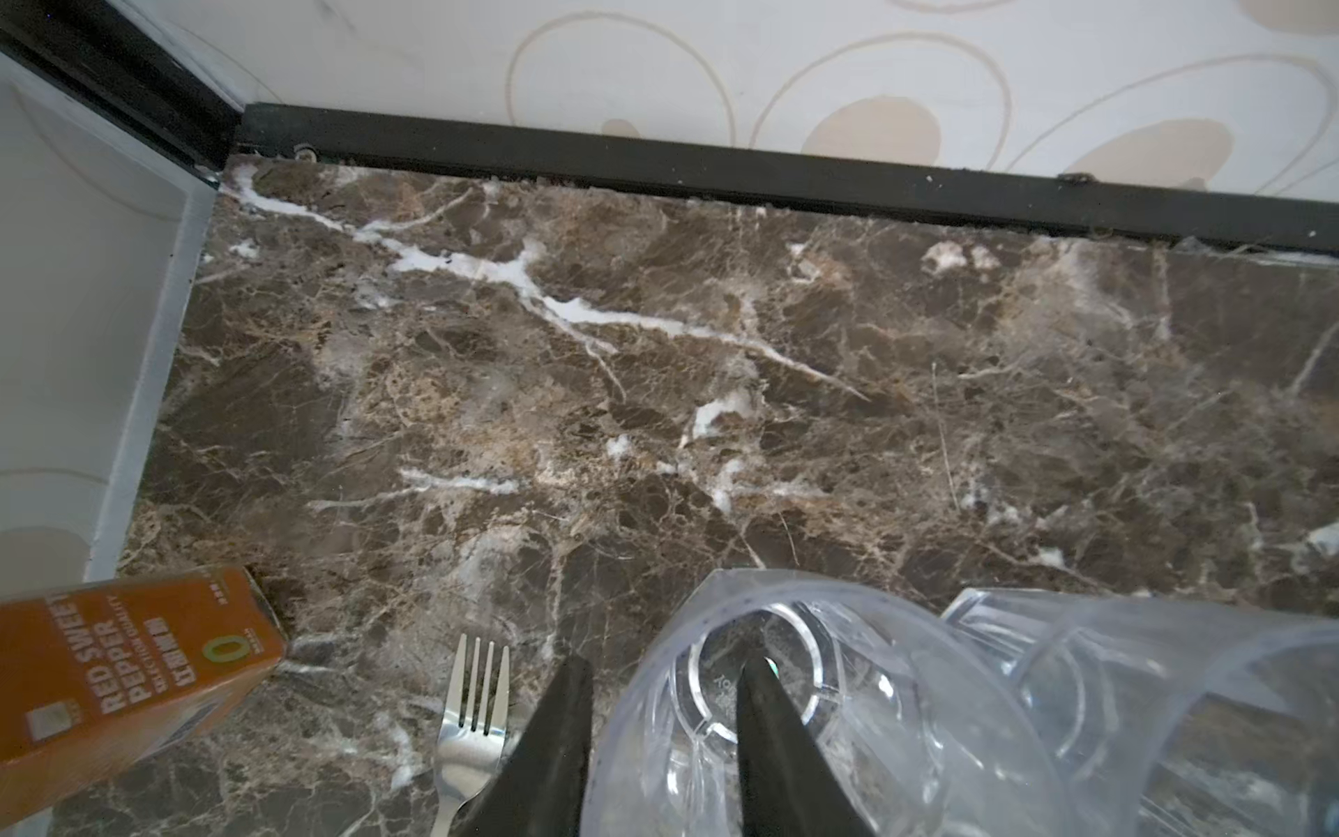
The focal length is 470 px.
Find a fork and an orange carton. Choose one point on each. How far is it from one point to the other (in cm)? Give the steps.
Fork: pixel (475, 696), depth ~ 16.9 cm
Orange carton: pixel (123, 667), depth ~ 12.7 cm
Gap across the image ~ 8.4 cm
Depth gap = 16.9 - 12.7 = 4.2 cm
Straight-line distance = sqrt(gap across the image**2 + depth gap**2) = sqrt(8.4**2 + 4.2**2) = 9.4 cm
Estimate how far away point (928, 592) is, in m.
0.167
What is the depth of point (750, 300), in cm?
18.5
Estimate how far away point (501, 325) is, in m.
0.189
